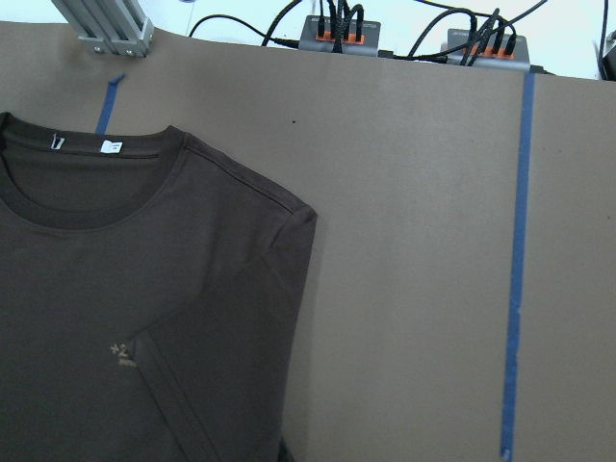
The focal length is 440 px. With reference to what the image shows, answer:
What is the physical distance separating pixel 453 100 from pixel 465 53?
0.10m

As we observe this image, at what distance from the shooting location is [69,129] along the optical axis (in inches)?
17.18

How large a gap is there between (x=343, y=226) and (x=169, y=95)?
217mm

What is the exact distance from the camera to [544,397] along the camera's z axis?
1.174 ft

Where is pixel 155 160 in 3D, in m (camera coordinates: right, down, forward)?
(-0.146, -0.066, 0.422)

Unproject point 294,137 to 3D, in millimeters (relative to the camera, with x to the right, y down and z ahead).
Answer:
(-14, -88, 424)

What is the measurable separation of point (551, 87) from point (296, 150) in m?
0.25

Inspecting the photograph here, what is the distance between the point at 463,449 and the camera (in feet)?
1.15

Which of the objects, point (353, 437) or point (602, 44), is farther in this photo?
point (602, 44)

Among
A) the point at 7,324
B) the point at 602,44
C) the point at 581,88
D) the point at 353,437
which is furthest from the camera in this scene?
the point at 602,44

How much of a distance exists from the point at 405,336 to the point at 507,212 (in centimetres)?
14.4

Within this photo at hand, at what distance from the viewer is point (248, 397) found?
0.37 meters

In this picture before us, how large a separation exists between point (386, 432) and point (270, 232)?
0.630ft

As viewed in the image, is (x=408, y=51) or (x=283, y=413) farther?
(x=408, y=51)

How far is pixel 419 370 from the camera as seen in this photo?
1.205 ft

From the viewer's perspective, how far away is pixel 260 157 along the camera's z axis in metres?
0.42

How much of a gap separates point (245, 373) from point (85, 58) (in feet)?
1.16

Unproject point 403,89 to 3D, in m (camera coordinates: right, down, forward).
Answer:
(0.091, -0.135, 0.430)

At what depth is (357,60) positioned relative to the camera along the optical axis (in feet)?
1.45

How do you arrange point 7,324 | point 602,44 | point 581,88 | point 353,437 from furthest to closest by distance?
1. point 602,44
2. point 581,88
3. point 7,324
4. point 353,437

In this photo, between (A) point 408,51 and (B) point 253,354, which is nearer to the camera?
(B) point 253,354

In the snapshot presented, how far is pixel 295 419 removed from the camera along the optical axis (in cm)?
36.3

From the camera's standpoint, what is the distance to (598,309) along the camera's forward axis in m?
0.37
